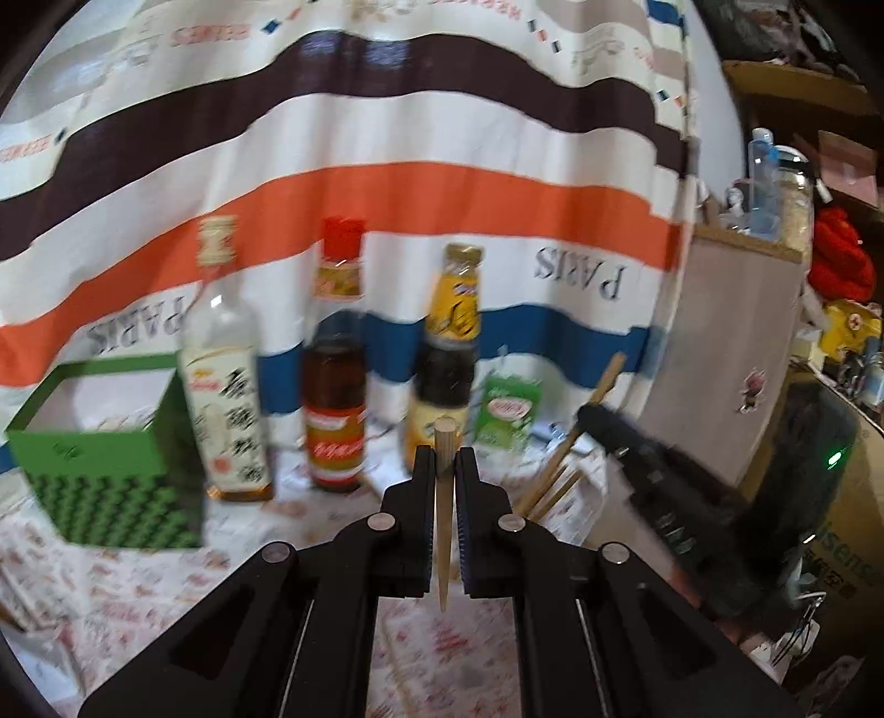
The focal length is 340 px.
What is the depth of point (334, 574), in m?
0.061
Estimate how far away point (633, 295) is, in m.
0.294
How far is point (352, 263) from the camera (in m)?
0.246
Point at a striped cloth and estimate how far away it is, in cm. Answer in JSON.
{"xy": [529, 130], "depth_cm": 26.1}
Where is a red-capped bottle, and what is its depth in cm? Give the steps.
Location: (332, 370)
Edge pixels: (303, 354), (365, 354)
Size in the image = 365 - 303 = 62 px
Actual size ≈ 5.2 cm
Distance = focal length * actual size / size in the image = 340 * 5.2 / 62 = 28.5 cm
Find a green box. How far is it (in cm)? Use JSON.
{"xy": [164, 449], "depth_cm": 17.5}
